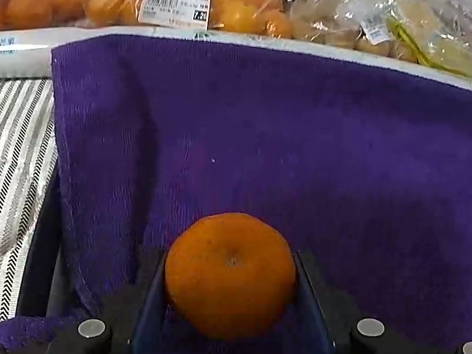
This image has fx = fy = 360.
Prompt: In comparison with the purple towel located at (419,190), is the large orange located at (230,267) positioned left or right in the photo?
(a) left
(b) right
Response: (a)

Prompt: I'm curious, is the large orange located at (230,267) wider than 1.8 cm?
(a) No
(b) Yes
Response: (b)

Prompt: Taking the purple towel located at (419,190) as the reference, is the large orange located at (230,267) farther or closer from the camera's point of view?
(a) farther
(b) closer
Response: (b)

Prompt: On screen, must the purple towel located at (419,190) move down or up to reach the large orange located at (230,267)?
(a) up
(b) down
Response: (b)

